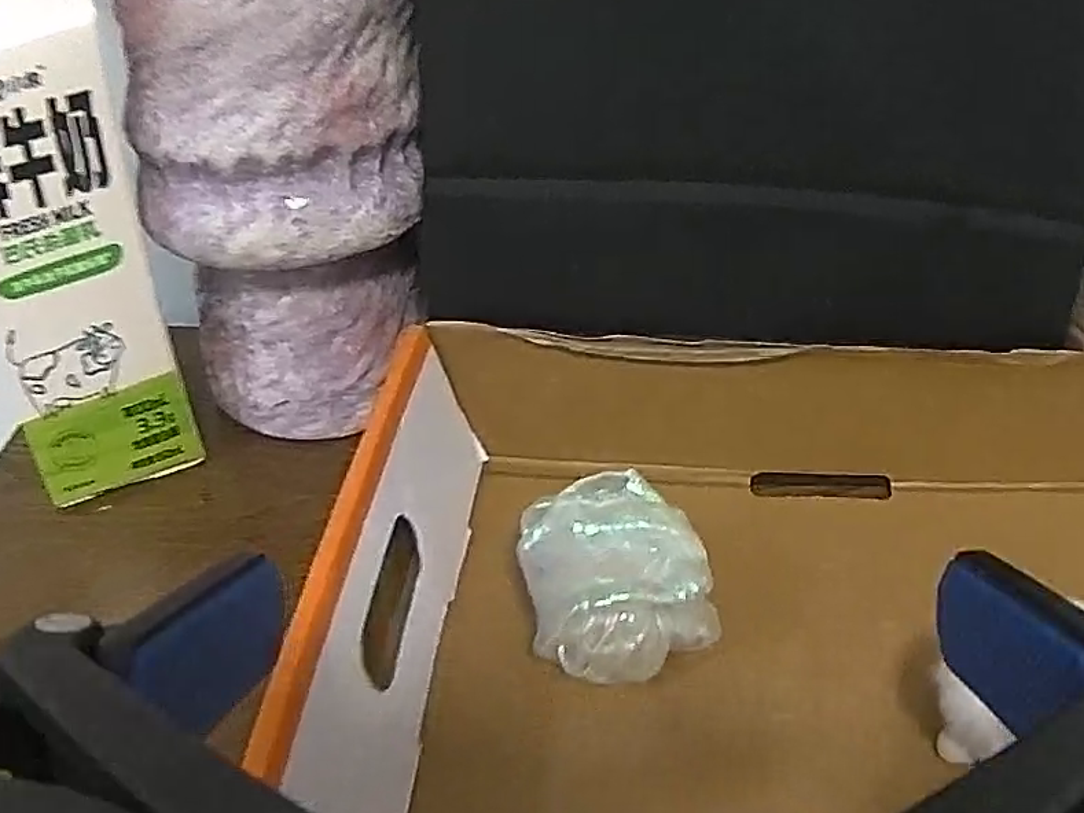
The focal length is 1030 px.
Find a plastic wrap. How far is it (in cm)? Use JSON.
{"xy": [618, 578], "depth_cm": 30.8}
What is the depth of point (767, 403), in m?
0.396
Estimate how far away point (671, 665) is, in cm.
33.4
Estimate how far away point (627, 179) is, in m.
0.369
